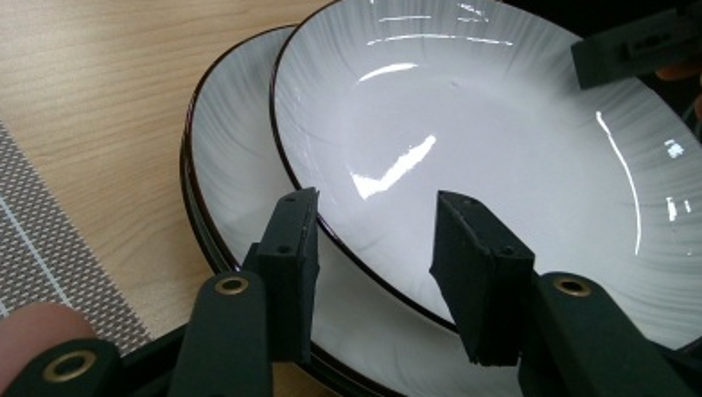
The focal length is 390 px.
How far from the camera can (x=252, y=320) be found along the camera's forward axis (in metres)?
0.058

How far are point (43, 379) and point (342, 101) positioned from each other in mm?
148

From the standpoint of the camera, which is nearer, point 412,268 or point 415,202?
point 412,268

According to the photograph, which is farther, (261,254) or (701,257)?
(701,257)

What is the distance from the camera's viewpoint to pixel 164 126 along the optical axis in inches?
6.51

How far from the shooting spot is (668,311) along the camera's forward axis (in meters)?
0.131

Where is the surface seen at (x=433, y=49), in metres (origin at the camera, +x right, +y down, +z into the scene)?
(0.042, -0.077, 0.201)

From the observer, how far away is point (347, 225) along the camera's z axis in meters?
0.141

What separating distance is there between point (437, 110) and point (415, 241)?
0.075 m

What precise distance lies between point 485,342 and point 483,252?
0.017m

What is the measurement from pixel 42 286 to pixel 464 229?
11.9 centimetres

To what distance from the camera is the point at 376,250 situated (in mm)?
138

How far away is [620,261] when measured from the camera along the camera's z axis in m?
0.164

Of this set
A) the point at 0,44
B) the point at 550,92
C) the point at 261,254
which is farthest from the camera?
the point at 550,92

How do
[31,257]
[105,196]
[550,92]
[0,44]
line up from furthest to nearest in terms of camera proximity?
[550,92] → [0,44] → [105,196] → [31,257]

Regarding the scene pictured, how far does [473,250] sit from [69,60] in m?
0.190

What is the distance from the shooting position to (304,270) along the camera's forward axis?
73mm

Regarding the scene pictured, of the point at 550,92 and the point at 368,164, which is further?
the point at 550,92

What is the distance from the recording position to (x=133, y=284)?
0.121m

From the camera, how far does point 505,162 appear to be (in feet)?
0.618

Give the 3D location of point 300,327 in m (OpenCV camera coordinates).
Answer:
(-0.010, 0.025, 0.074)

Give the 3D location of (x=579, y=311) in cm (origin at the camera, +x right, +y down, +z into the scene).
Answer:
(3.6, 1.8, 6.1)

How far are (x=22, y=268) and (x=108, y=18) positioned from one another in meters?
0.142
